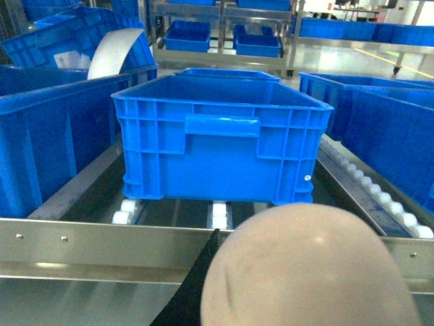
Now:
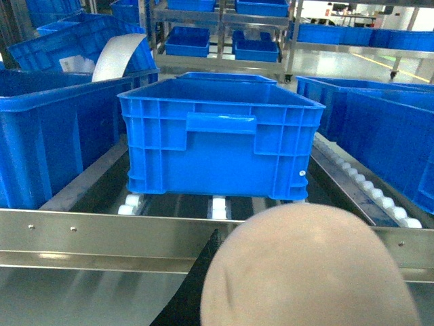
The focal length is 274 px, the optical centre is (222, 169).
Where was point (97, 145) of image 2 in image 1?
[92, 146]
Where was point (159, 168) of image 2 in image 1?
[156, 172]
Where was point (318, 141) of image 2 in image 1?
[322, 141]
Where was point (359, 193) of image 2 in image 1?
[367, 198]
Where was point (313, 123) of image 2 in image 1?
[320, 125]
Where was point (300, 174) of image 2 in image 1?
[305, 178]
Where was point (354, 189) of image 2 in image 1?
[361, 194]
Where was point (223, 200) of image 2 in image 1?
[224, 205]
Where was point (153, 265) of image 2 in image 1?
[150, 275]
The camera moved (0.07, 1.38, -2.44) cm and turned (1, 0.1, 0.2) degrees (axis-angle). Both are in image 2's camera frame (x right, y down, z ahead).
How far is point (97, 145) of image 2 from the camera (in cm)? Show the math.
Same point in image 1: (92, 146)
Lens distortion: small
Corrected for the turn = (92, 146) rotated by (-1, -0.1, -0.2) degrees = (92, 151)
Disparity in y = 151 − 145 = 6 px, too small to triangulate
Estimated depth ≈ 54.0 cm
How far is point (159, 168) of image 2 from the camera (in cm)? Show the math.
Same point in image 1: (156, 172)
Lens distortion: small
Corrected for the turn = (156, 172) rotated by (-1, -0.1, -0.2) degrees = (155, 177)
Disparity in y = 177 − 168 = 9 px, too small to triangulate
Estimated depth ≈ 44.2 cm
